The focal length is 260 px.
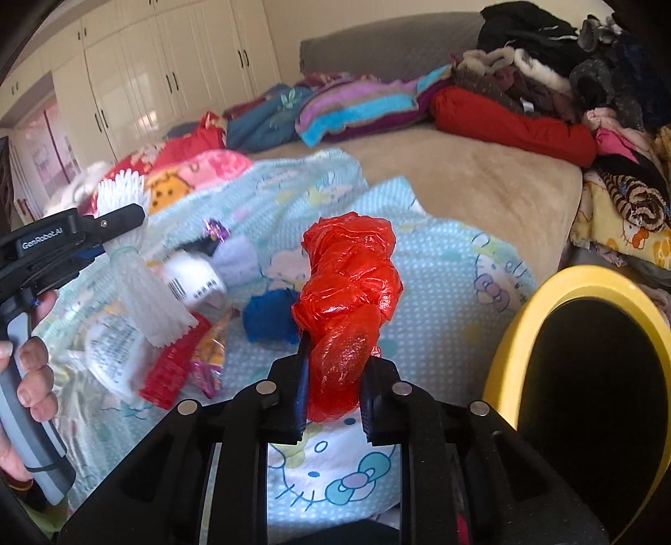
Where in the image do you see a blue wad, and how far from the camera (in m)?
[269, 319], 0.191 m

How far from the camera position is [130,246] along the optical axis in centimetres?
13.8

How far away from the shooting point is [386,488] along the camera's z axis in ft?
0.421

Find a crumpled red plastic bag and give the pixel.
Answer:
[348,302]

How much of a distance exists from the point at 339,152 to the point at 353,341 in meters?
0.547

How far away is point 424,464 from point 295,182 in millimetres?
429

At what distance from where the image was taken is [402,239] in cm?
24.3

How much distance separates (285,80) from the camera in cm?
224.4

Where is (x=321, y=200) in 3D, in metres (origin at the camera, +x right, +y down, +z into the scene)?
(-0.017, -0.105, 0.352)

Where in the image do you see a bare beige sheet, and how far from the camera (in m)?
(482, 176), 0.369 m

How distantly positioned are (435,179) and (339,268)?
0.332 metres

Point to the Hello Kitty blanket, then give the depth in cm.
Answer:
[440, 268], 21.9 cm

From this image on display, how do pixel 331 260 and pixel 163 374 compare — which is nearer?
pixel 331 260

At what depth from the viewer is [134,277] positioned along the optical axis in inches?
5.06

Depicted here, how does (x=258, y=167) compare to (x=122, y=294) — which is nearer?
(x=122, y=294)

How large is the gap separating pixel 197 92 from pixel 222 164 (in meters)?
2.333

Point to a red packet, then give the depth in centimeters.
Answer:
(176,369), 17.0 centimeters

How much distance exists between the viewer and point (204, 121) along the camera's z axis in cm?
77.7

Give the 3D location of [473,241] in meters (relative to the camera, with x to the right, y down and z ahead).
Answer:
(0.141, -0.034, 0.231)

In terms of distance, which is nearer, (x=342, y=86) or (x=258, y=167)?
(x=258, y=167)

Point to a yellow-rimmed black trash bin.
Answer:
[587,391]

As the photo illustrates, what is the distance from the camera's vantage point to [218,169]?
0.518 metres

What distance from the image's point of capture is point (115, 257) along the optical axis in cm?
12.7
